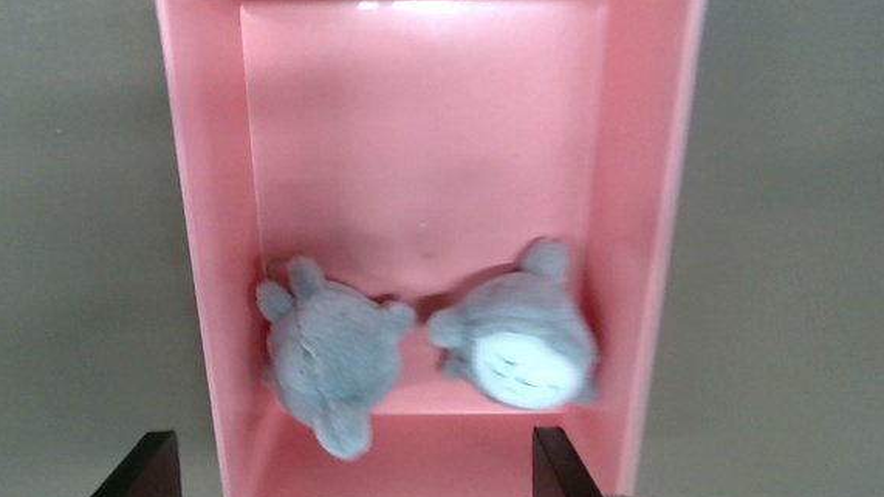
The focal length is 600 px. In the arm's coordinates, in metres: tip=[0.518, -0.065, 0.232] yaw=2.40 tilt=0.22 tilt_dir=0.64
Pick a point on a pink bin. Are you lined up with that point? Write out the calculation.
Pink bin: pixel (423, 126)
Where the gripper would land: (389, 193)
Gap right in the image ≈ 0.022 m
Gap up in the image ≈ 0.044 m
Image right, in the arm's axes = (cos(yaw), sin(yaw)) = (cos(2.40), sin(2.40)) = (-0.737, 0.675)
Image up, in the arm's axes = (-sin(yaw), cos(yaw)) = (-0.675, -0.737)
Move = gap right · image right + gap up · image up = 0.022 · (-0.737, 0.675) + 0.044 · (-0.675, -0.737) = (-0.046, -0.018) m
Goal = tip + move = (0.518, -0.065) + (-0.046, -0.018) = (0.472, -0.083) m
Distance to move = √((-0.046)² + (-0.018)²) = 0.049 m
Lined up (within 0.02 m)? 0.049 ≥ 0.02, so no
